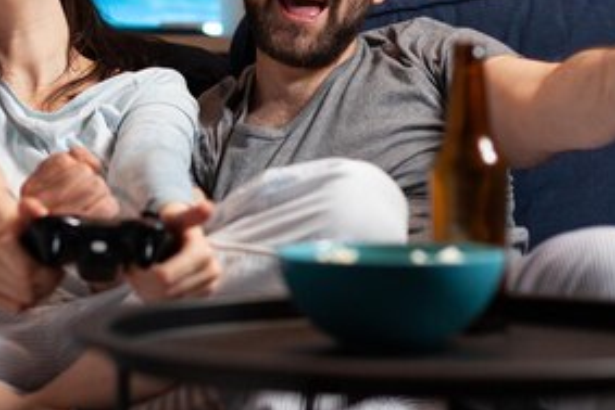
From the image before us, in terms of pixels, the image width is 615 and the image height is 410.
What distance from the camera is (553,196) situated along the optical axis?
2116 mm

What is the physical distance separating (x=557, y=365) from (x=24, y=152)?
3.93 feet

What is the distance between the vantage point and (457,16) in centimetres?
226

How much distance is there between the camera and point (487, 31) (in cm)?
223

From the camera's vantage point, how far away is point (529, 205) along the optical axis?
211 cm

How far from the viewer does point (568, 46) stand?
2206 mm

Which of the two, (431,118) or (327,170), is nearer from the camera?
(327,170)

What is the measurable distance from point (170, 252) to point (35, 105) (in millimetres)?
759

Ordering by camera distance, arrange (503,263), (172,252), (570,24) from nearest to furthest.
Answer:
(503,263) → (172,252) → (570,24)

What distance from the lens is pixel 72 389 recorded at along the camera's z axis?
5.51ft

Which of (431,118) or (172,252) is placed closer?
(172,252)

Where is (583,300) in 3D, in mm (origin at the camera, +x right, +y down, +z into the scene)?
(216, 74, 1256)

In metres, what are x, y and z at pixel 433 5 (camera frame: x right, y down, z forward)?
(0.18, -0.29, 2.29)

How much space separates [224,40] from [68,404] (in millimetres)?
2529

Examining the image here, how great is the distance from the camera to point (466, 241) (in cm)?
127

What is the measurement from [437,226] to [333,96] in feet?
2.53

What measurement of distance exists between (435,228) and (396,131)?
0.70 meters

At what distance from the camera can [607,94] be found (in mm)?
1712

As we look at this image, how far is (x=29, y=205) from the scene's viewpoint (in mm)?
1387

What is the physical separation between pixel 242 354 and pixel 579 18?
135cm

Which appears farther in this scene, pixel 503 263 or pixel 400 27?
pixel 400 27

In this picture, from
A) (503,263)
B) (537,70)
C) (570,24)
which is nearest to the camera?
(503,263)

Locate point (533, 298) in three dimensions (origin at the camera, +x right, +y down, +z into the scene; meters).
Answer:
(0.18, 0.07, 1.28)
